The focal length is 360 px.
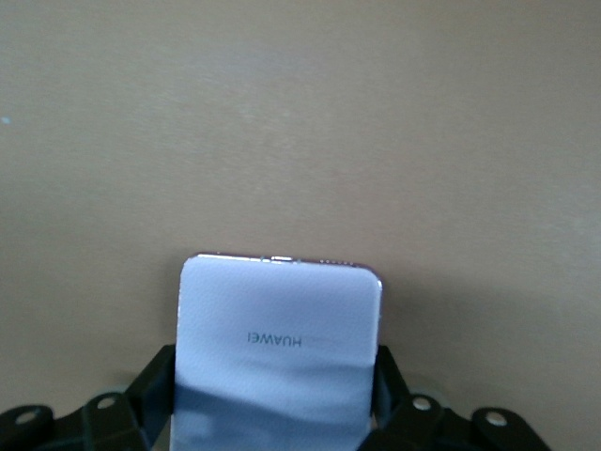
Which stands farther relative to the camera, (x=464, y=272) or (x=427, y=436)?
(x=464, y=272)

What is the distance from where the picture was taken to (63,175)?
14.9cm

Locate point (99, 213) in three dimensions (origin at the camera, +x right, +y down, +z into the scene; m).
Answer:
(-0.084, -0.005, 0.148)

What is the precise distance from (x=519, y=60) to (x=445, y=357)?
0.407 feet

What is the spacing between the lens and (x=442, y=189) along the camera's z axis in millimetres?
147

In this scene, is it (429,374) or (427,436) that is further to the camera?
(429,374)

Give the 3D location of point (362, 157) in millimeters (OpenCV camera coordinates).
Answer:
(24, -28, 147)

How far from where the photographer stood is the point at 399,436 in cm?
9.1

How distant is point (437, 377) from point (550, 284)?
0.196 feet

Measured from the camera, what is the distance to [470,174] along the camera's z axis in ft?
0.480

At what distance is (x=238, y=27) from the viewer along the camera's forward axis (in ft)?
0.482

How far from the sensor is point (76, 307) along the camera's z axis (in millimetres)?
149

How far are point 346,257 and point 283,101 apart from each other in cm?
6.8

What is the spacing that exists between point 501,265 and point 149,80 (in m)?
0.162

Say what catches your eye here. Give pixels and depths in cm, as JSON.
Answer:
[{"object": "phone", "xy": [278, 353], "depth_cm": 12.8}]

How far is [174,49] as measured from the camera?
147 mm

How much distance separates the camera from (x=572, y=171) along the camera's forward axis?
14.6 cm
